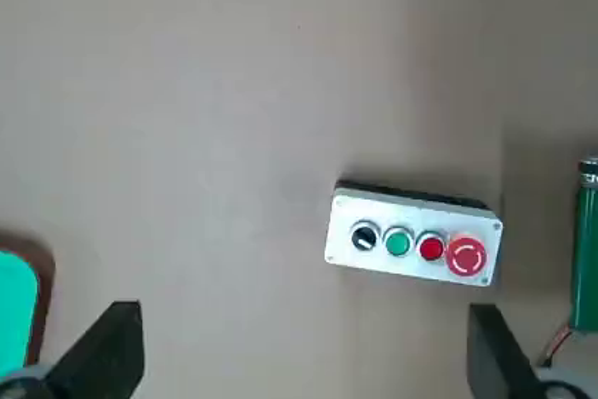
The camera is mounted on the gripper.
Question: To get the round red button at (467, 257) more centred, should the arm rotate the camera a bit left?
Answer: no

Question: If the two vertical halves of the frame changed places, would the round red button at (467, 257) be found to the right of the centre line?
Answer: no

